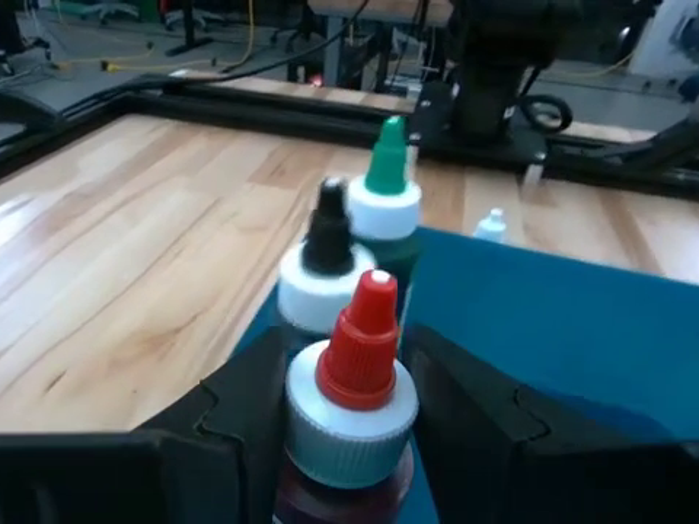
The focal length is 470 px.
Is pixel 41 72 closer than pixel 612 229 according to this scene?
No

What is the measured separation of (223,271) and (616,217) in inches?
12.21

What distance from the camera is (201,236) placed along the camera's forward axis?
0.31 meters

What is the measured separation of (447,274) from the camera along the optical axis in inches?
8.62

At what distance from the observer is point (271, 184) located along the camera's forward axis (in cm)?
38.5

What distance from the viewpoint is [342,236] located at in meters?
0.12

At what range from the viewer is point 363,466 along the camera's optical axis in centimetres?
8.8

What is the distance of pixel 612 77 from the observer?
3981mm

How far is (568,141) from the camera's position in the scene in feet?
1.55

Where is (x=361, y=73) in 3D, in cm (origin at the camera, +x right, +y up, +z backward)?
(5.5, 90.6, -228.4)

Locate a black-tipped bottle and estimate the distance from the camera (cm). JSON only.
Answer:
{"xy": [329, 265], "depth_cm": 12.6}

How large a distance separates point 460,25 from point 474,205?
153mm

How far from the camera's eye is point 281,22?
433.1 cm

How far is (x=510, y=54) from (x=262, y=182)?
0.23m

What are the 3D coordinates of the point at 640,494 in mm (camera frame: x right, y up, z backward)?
(24, -19, -41)

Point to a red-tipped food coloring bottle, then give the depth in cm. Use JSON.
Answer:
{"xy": [344, 392], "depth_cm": 8.7}

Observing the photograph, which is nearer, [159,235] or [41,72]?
[159,235]

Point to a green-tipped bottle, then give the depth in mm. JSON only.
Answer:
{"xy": [391, 191], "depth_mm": 170}

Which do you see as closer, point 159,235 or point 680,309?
point 680,309

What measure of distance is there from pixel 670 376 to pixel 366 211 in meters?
0.16
